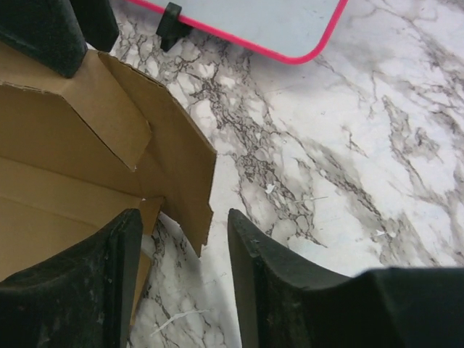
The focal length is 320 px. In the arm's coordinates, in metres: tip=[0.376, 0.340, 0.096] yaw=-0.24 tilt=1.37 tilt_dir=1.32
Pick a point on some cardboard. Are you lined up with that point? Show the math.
Cardboard: pixel (29, 150)
Spot straight below the gripper: (181, 257)
Error right in the image ≈ -0.108 m
Error up in the image ≈ 0.066 m
Image right, in the arm's axes = (cos(yaw), sin(yaw)) = (cos(-0.24), sin(-0.24)) = (0.971, -0.238)
Image up, in the arm's axes = (-sin(yaw), cos(yaw)) = (0.238, 0.971)
Move = error right · image right + error up · image up = -0.108 · (0.971, -0.238) + 0.066 · (0.238, 0.971) = (-0.089, 0.090) m
Target = tip + move = (0.376, 0.340) + (-0.089, 0.090) = (0.287, 0.430) m
Length of the move = √((-0.089)² + 0.090²) = 0.127 m
Lined up (within 0.02 m)? 0.127 ≥ 0.02, so no
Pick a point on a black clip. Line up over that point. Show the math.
Black clip: pixel (172, 30)
Spot straight below the gripper: (181, 257)
Error right in the image ≈ -0.012 m
Error up in the image ≈ 0.203 m
Image right, in the arm's axes = (cos(yaw), sin(yaw)) = (cos(-0.24), sin(-0.24)) = (0.971, -0.238)
Image up, in the arm's axes = (-sin(yaw), cos(yaw)) = (0.238, 0.971)
Move = error right · image right + error up · image up = -0.012 · (0.971, -0.238) + 0.203 · (0.238, 0.971) = (0.037, 0.200) m
Target = tip + move = (0.376, 0.340) + (0.037, 0.200) = (0.413, 0.540) m
Length of the move = √(0.037² + 0.200²) = 0.203 m
Lined up before moving (within 0.02 m)? 0.203 ≥ 0.02, so no
